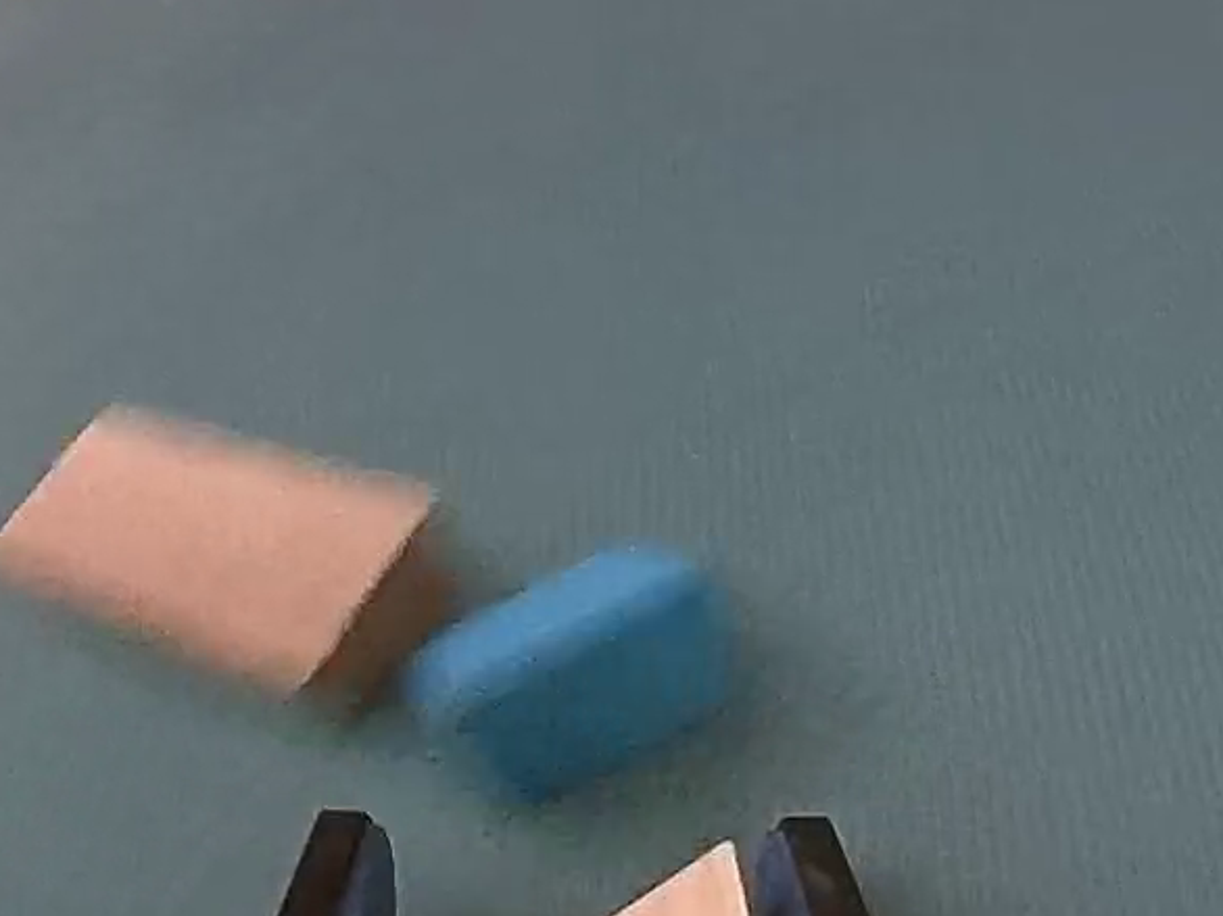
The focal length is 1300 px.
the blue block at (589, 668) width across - 1.2 in
